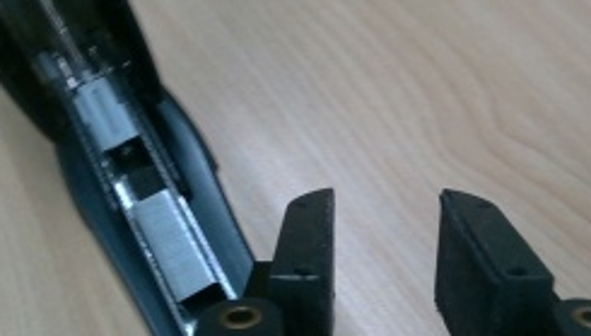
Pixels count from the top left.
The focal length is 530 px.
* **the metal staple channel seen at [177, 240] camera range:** 6.1in
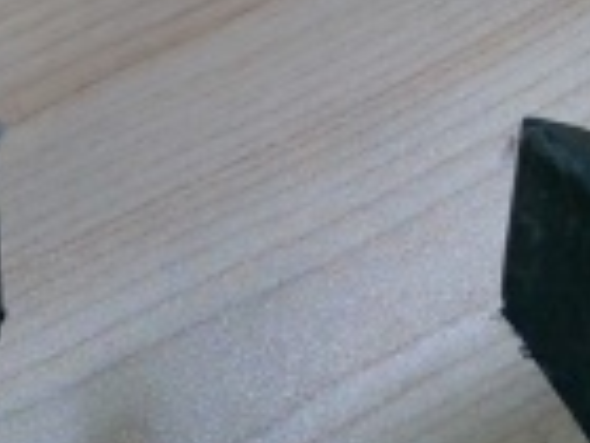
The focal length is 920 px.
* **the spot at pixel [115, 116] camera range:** 6.3in
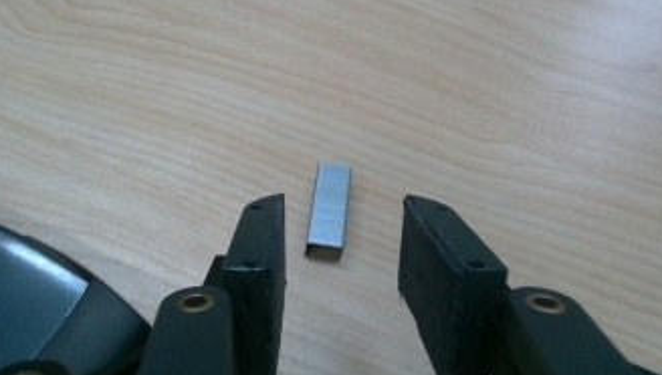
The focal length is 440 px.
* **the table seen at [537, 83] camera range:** 8.7in
